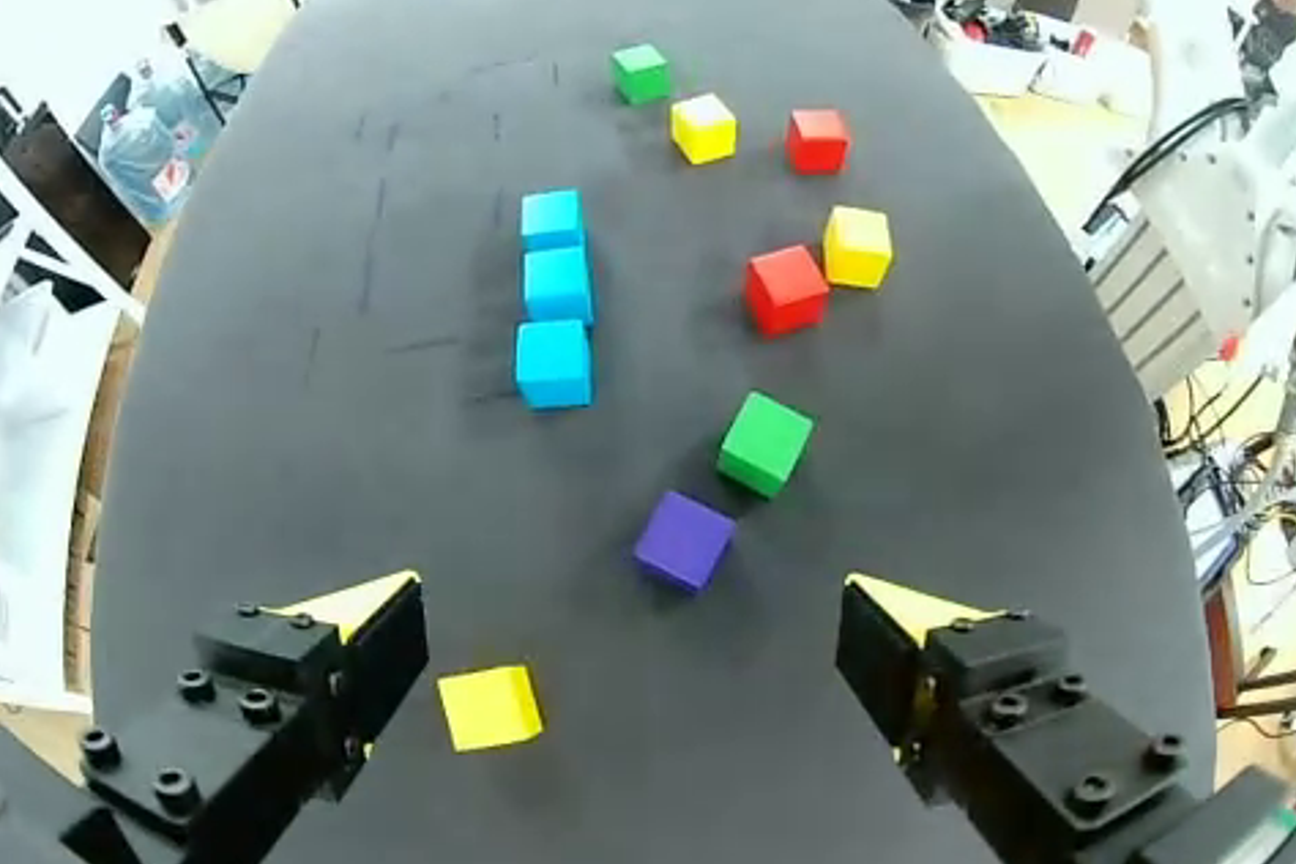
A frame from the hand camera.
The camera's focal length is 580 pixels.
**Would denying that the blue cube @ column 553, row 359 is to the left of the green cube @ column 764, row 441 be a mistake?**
yes

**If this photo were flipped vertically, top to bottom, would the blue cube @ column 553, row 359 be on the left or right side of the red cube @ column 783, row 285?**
left

